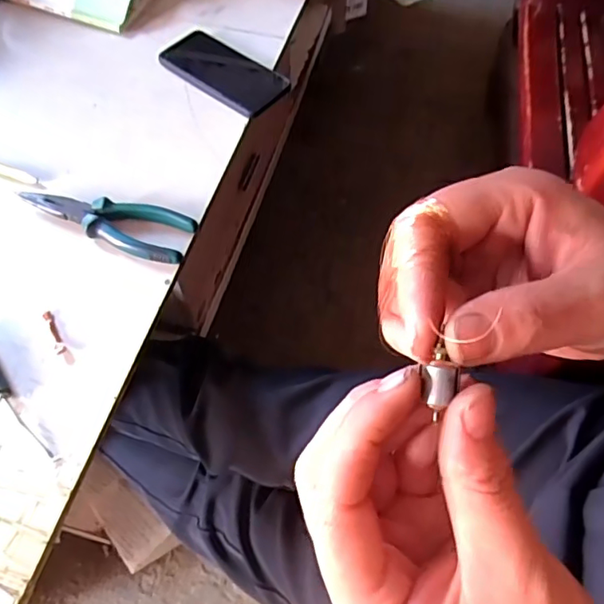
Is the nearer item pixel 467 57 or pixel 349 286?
pixel 349 286

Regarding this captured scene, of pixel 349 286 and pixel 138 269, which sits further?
pixel 349 286

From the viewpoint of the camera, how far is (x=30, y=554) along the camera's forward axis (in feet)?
1.33

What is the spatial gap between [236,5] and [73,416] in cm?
55.2

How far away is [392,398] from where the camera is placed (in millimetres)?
163

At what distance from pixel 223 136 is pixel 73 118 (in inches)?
6.72

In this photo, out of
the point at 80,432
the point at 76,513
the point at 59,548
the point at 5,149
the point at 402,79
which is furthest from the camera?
the point at 402,79

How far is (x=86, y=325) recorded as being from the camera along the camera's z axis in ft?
1.63

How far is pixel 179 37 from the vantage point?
671mm

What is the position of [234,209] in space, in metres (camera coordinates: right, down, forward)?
(-0.113, -0.156, 0.931)

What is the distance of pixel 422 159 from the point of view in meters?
1.15

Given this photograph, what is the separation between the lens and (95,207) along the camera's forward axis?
1.766 ft

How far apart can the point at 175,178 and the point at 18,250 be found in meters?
0.17

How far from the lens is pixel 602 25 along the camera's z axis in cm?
100.1

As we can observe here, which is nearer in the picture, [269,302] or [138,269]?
[138,269]

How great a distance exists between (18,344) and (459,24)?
1.40m

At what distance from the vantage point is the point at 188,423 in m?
0.57

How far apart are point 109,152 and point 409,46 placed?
41.49 inches

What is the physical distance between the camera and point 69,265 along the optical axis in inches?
20.73

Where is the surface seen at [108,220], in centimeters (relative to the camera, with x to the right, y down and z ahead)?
(-18.9, -8.0, 54.4)

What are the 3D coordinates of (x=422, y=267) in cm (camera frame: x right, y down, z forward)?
(3.8, -1.1, 17.4)

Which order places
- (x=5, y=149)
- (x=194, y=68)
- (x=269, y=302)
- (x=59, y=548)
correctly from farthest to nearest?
(x=269, y=302) → (x=59, y=548) → (x=194, y=68) → (x=5, y=149)

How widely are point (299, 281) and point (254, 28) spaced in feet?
1.48
